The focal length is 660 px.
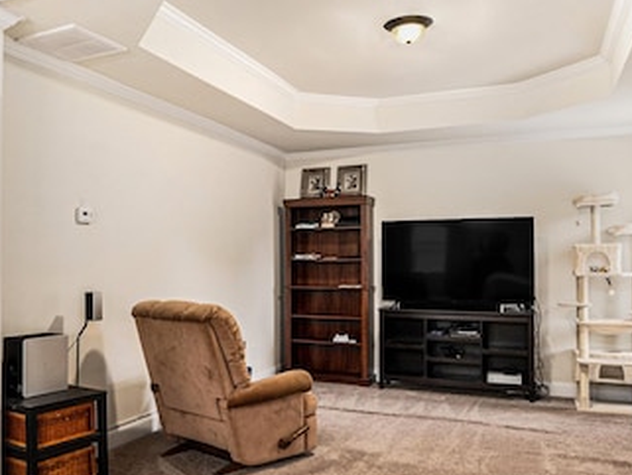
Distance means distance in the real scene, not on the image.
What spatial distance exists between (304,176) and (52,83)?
3600mm

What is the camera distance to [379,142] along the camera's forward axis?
22.8 ft

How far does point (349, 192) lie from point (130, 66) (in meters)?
3.27

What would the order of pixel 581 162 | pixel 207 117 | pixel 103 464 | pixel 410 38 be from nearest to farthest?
pixel 103 464, pixel 410 38, pixel 207 117, pixel 581 162

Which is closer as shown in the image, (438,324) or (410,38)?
(410,38)

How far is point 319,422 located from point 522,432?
4.82 feet

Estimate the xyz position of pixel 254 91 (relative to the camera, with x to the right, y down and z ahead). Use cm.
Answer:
(-49, -114, 525)

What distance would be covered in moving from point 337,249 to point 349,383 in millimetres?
1388

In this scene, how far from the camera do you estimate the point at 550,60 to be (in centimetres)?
537

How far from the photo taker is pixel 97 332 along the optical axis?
14.0 ft

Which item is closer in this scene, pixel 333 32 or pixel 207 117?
pixel 333 32

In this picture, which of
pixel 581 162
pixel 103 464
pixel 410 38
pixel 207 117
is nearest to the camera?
pixel 103 464

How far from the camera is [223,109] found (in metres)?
5.23

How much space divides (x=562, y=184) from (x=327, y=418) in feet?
10.5

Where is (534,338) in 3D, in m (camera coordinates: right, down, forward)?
(1.96, 0.92, 6.42)

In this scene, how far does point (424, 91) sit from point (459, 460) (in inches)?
129

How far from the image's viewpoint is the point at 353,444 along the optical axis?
15.0 ft

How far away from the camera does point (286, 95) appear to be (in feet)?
19.2

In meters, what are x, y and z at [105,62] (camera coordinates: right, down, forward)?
(-1.30, -1.08, 3.97)

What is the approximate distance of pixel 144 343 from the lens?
13.1ft

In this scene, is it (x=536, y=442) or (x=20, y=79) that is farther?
(x=536, y=442)

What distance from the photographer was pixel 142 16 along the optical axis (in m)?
3.38

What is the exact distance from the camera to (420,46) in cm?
491
